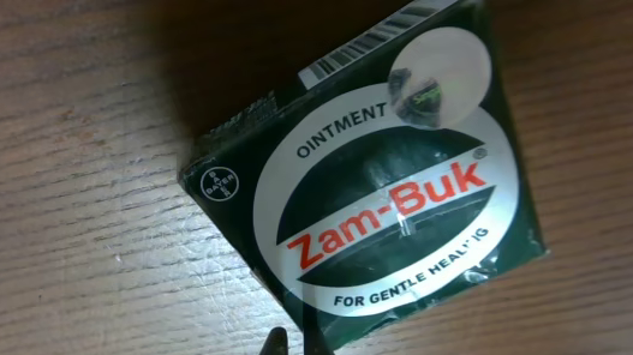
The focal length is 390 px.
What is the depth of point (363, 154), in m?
0.08
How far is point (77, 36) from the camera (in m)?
0.09
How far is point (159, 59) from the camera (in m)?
0.09
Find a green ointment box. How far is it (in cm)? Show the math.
Pixel: (356, 184)
Edges: (230, 243), (508, 114)
Apparent size = √((508 − 230)² + (243 − 114)²) = 306 px
Physical size ≈ 6.2 cm
Distance = focal length × physical size ÷ apparent size = 390 × 6.2 ÷ 306 = 7.9 cm
